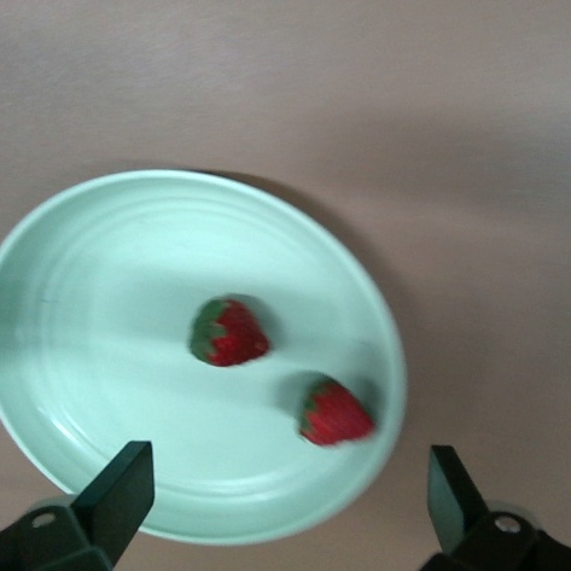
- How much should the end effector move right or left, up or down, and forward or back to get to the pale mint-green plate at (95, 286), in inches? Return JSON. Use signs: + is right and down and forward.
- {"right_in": -4, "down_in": -2, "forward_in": 3}
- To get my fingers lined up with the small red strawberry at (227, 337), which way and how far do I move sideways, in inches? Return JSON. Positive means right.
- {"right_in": -1}
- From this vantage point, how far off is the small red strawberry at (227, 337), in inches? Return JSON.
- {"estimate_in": 8}
